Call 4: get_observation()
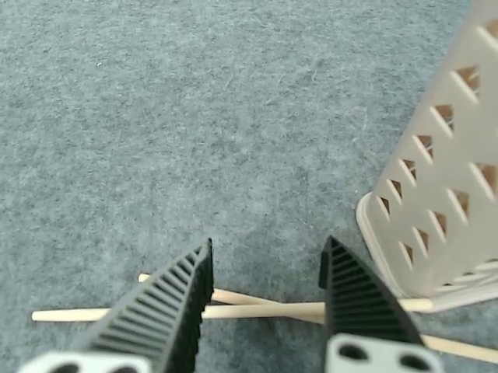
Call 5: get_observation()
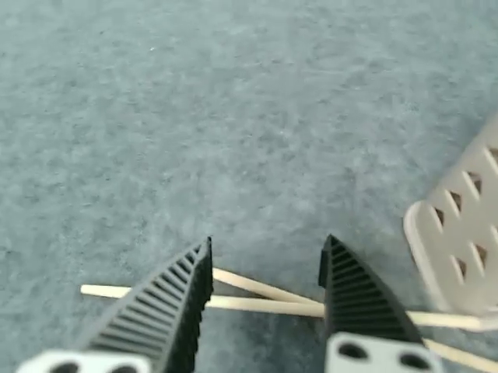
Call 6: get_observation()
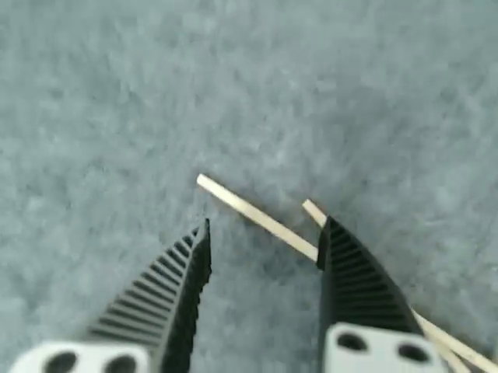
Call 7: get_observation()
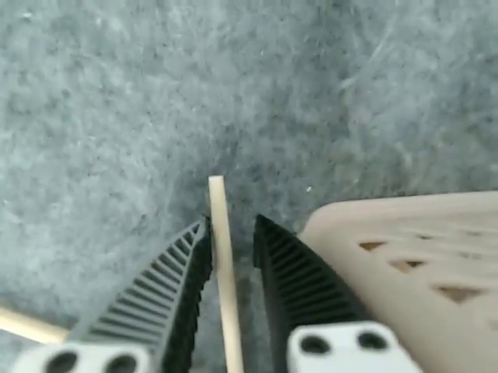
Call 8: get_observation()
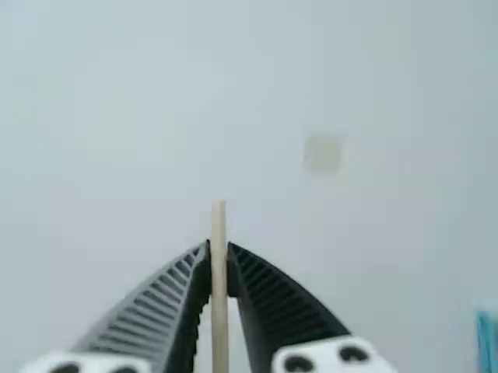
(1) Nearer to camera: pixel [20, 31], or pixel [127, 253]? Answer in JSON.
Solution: {"answer": "pixel [20, 31]"}
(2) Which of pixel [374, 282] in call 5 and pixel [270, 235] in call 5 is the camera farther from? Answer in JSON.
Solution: {"answer": "pixel [270, 235] in call 5"}
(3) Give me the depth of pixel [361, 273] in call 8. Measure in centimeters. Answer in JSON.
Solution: {"answer_cm": 48.8}
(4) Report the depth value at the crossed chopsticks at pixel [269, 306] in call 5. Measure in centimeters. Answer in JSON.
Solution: {"answer_cm": 17.1}
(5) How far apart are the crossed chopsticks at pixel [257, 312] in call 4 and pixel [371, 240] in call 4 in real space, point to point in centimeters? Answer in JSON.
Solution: {"answer_cm": 6.9}
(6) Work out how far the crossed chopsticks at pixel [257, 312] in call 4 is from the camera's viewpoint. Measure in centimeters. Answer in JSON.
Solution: {"answer_cm": 16.5}
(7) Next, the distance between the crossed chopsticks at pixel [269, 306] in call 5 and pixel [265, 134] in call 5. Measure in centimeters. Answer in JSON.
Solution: {"answer_cm": 10.1}
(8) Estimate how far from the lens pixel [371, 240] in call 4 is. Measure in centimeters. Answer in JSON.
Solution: {"answer_cm": 18.2}
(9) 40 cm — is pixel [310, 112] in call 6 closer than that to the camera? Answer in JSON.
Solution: {"answer": true}
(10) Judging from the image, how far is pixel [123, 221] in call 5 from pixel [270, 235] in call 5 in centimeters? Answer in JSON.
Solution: {"answer_cm": 7.9}
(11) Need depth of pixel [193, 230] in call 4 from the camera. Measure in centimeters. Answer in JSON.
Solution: {"answer_cm": 18.7}
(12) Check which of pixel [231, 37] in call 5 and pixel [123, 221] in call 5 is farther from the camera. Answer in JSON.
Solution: {"answer": "pixel [231, 37] in call 5"}
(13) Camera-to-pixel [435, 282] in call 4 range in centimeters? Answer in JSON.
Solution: {"answer_cm": 14.2}
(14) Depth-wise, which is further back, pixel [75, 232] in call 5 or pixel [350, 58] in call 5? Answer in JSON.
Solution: {"answer": "pixel [350, 58] in call 5"}
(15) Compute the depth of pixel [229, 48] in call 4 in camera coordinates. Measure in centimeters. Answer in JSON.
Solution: {"answer_cm": 24.2}
